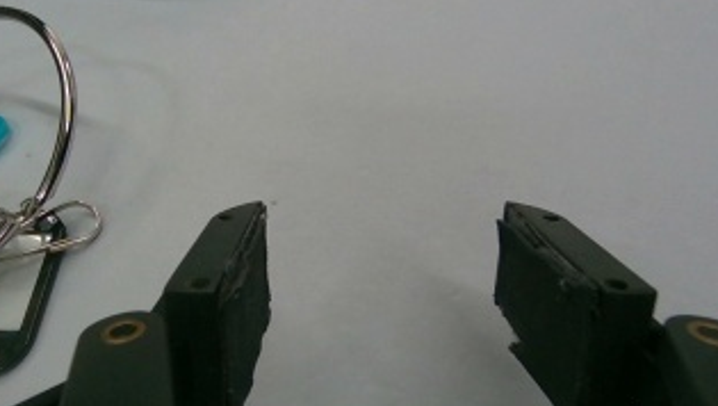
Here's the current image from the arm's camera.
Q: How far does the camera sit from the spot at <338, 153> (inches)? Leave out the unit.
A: 5.9
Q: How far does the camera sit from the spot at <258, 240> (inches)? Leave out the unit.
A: 3.4
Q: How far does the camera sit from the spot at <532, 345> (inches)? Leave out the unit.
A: 3.3
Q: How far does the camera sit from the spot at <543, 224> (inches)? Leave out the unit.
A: 3.5
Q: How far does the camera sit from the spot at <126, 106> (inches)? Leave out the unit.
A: 6.6
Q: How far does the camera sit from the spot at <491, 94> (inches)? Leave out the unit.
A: 6.3
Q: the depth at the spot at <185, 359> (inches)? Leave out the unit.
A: 2.6
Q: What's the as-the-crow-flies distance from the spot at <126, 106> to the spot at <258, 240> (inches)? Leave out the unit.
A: 4.3
